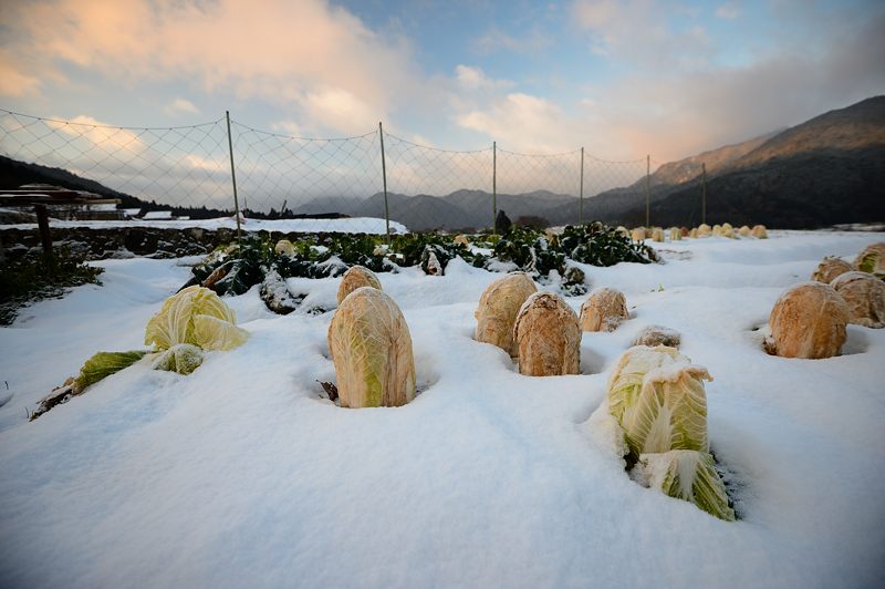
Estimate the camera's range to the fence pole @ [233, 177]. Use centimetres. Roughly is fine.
432 centimetres.
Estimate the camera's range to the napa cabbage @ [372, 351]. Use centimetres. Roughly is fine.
98 centimetres.
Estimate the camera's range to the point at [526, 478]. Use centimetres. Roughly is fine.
75 centimetres.
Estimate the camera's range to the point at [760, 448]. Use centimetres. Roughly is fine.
84 centimetres.
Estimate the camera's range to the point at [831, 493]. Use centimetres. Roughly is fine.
76 centimetres.
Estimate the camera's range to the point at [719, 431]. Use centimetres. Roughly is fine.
89 centimetres.
